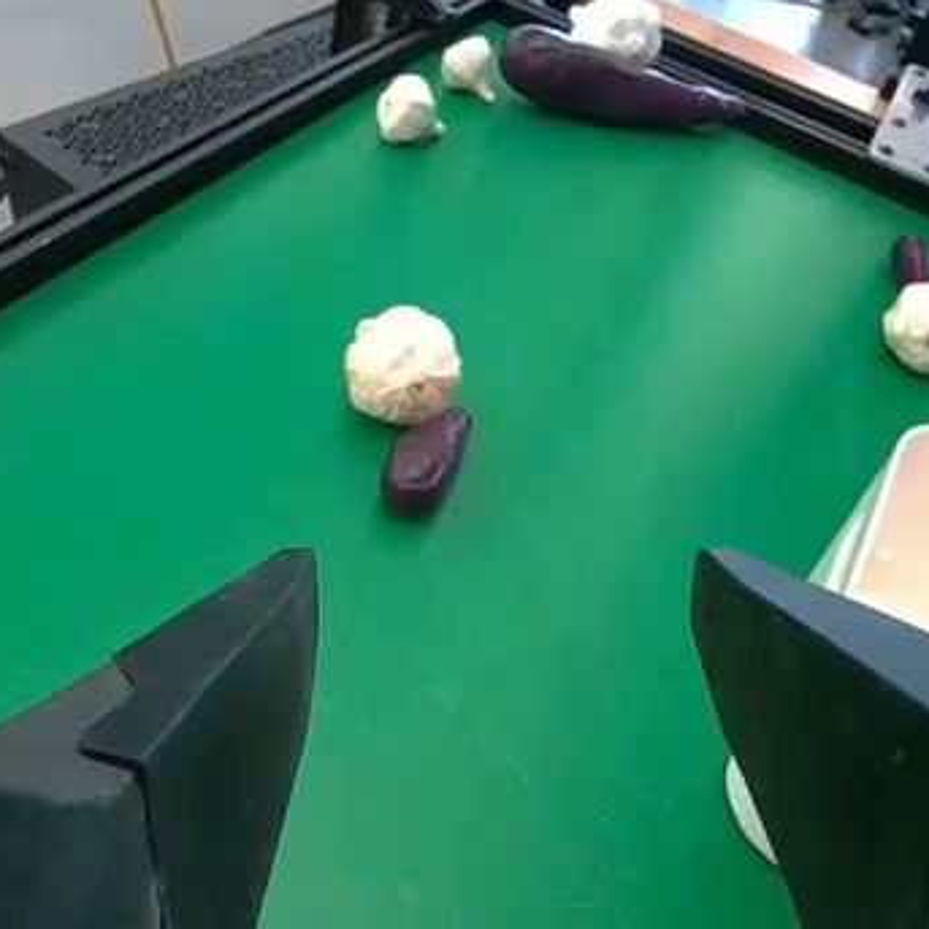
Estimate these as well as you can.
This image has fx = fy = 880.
Question: With the camera looking straight north, which compass direction, east or west, leads from the small dark purple vegetable located at (x=572, y=79) toward the whitish garlic bulb located at (x=404, y=364)?
Answer: west

Question: Suppose a leash fixed at the camera lets a toy go as far as the small dark purple vegetable located at (x=572, y=79) at most. Could the toy get to the whitish garlic bulb located at (x=404, y=364)?
Answer: yes

Question: If the small dark purple vegetable located at (x=572, y=79) were pushed sideways until it fit snugly against the whitish garlic bulb located at (x=404, y=364), which way would it travel in the photo, right or left?
Answer: left

Question: To bring the camera into contact with one of the small dark purple vegetable located at (x=572, y=79) or the whitish garlic bulb located at (x=404, y=364), which needs more travel?
Answer: the small dark purple vegetable

